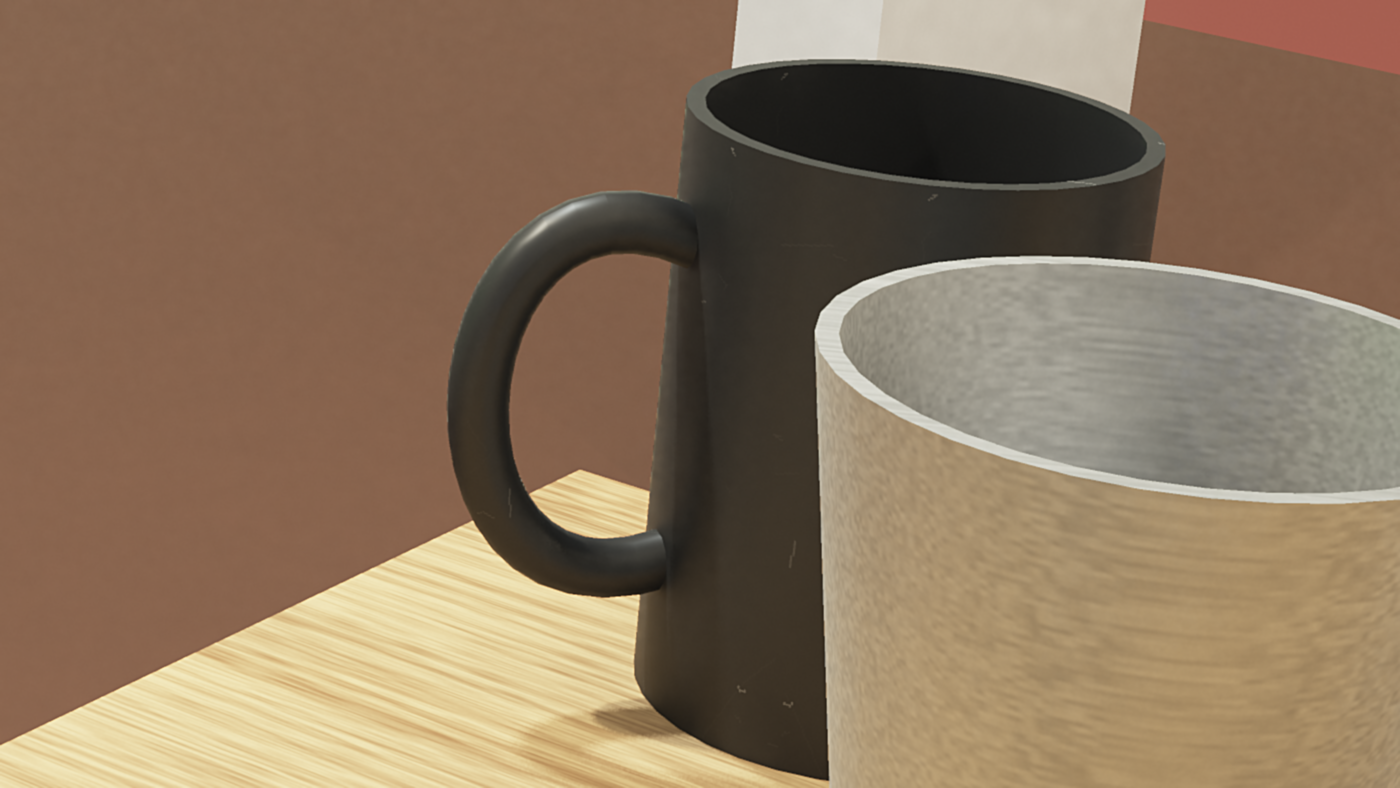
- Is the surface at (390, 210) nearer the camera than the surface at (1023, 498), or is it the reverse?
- the surface at (1023, 498)
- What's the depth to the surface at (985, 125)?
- 21.4in
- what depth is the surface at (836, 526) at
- 15.6in
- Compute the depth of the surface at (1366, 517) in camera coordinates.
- 14.3in
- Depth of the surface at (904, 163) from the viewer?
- 21.6in
